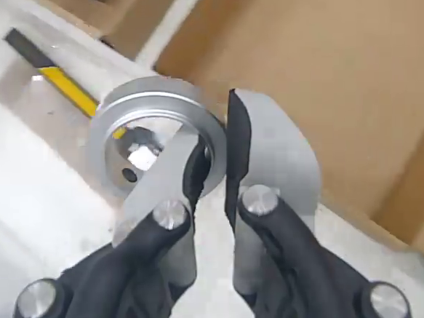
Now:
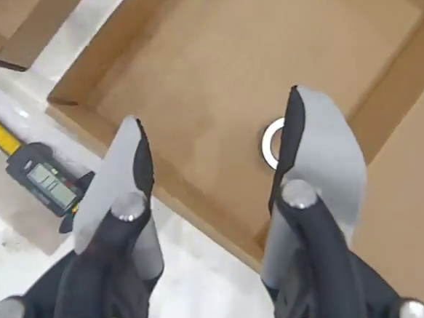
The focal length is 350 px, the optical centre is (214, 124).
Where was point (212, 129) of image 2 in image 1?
[307, 106]
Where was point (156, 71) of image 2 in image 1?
[246, 55]
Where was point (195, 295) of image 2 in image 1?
hidden
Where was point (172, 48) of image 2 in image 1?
[260, 32]
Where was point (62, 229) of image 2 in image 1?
hidden
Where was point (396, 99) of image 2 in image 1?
out of view
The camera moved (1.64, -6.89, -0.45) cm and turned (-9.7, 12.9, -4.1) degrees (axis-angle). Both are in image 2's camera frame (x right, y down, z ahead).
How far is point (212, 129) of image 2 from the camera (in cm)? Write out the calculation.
Same point in image 1: (307, 106)
Lens distortion: small
With the camera's turn undone = (307, 106) rotated by (9.7, -12.9, 4.1) degrees = (230, 51)
Shift in y = 51 − 129 = -78 px
Pixels from centre = 51 − 124 = -73 px
Depth = (focal length × move down − pixels from centre × move ahead) / shift = (350 × (-6.89) − (-73) × (-0.45)) / (-78) = (-2411.5 − 32.85) / (-78) = -2444.35 / (-78) = 31.3 cm
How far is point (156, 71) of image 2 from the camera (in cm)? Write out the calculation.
Same point in image 1: (246, 55)
Lens distortion: small
With the camera's turn undone = (246, 55) rotated by (9.7, -12.9, 4.1) degrees = (174, -10)
Shift in y = -10 − 71 = -81 px
Pixels from centre = -10 − 124 = -134 px
Depth = (focal length × move down − pixels from centre × move ahead) / shift = (350 × (-6.89) − (-134) × (-0.45)) / (-81) = (-2411.5 − 60.3) / (-81) = -2471.8 / (-81) = 30.5 cm
